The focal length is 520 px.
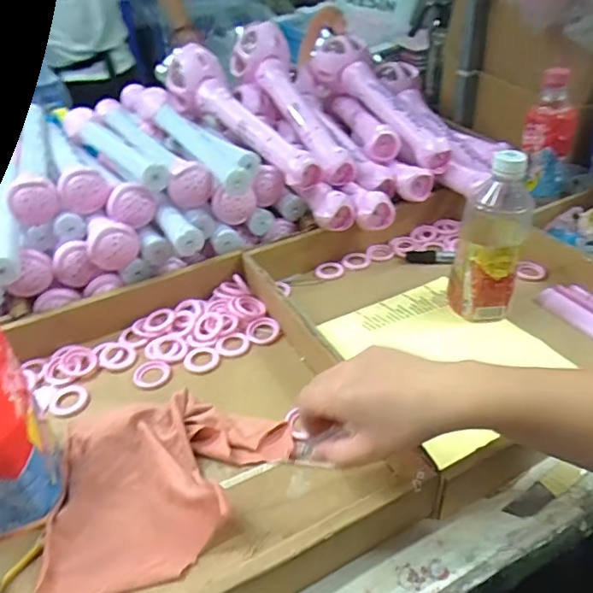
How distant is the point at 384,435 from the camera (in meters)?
0.353

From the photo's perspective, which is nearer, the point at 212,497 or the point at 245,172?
the point at 212,497

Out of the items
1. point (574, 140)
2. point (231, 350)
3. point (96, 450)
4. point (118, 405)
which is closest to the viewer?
point (96, 450)

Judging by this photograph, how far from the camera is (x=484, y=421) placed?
0.345 m

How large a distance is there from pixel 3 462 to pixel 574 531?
0.439 metres

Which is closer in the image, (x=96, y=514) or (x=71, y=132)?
(x=96, y=514)

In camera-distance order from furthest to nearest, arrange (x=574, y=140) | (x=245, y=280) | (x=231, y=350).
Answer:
(x=574, y=140)
(x=245, y=280)
(x=231, y=350)

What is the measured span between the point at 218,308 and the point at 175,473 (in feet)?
0.748

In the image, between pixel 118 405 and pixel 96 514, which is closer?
pixel 96 514

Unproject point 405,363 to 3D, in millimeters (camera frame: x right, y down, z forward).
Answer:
(77, 47, 371)

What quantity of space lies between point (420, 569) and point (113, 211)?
47.4 centimetres

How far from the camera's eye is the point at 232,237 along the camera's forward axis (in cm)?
64.8

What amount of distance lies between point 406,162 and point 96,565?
605mm

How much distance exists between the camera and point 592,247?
702 mm

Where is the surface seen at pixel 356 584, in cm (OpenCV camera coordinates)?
(4.4, 20.9, 38.2)

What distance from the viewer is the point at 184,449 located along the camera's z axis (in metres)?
0.456

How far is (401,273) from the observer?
70.1cm

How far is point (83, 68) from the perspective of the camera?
1485 millimetres

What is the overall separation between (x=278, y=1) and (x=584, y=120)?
142.4cm

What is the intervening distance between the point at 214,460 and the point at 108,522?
97mm

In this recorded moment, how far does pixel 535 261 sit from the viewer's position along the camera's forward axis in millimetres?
665

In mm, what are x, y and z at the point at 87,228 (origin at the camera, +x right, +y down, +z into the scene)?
(-240, -78, 602)

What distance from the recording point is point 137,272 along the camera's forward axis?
24.44 inches
